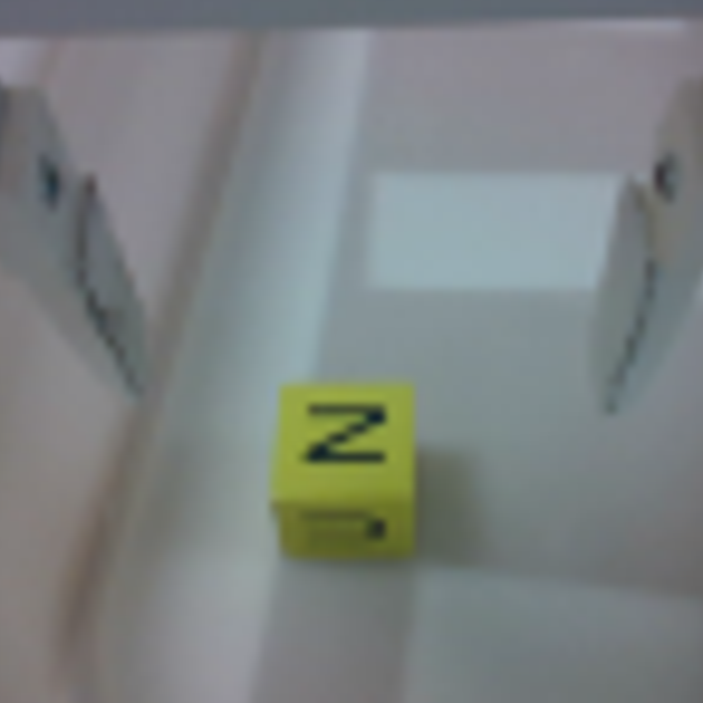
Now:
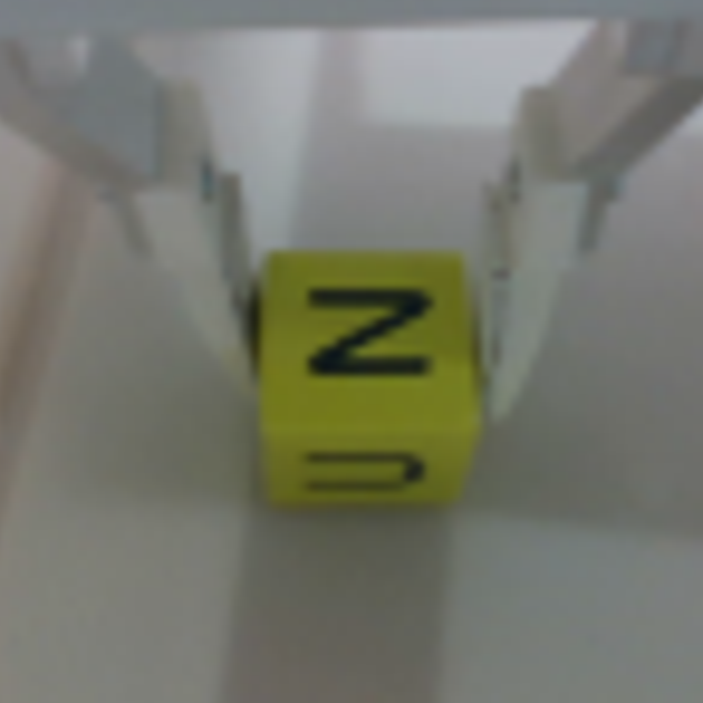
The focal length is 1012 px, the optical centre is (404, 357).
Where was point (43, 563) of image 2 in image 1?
[139, 598]
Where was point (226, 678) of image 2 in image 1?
[259, 676]
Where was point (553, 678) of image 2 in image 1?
[483, 679]
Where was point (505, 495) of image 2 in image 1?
[456, 553]
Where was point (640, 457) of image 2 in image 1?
[553, 526]
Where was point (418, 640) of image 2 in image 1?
[391, 652]
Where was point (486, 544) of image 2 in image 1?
[441, 586]
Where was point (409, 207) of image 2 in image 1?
[397, 349]
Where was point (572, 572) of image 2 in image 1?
[501, 607]
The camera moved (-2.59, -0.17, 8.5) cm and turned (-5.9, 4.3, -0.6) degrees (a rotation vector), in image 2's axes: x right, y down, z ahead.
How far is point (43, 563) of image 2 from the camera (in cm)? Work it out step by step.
In image 1: (139, 598)
Lens distortion: small
With the camera's turn undone = (139, 598) rotated by (5.9, -4.3, 0.6) degrees = (60, 491)
Disparity in y = 491 - 563 = -72 px
Pixels from centre = 491 - 357 = 134 px
Depth = (focal length * move down - pixels from centre * move ahead) / disparity = (1012 * (-0.17) - 134 * 8.5) / (-72) = (-172.04 - 1139) / (-72) = -1311.04 / (-72) = 18.2 cm
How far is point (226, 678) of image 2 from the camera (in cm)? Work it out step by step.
In image 1: (259, 676)
Lens distortion: small
With the camera's turn undone = (259, 676) rotated by (5.9, -4.3, 0.6) degrees = (183, 566)
Disparity in y = 566 - 678 = -112 px
Pixels from centre = 566 - 357 = 209 px
Depth = (focal length * move down - pixels from centre * move ahead) / disparity = (1012 * (-0.17) - 209 * 8.5) / (-112) = (-172.04 - 1776.5) / (-112) = -1948.54 / (-112) = 17.4 cm
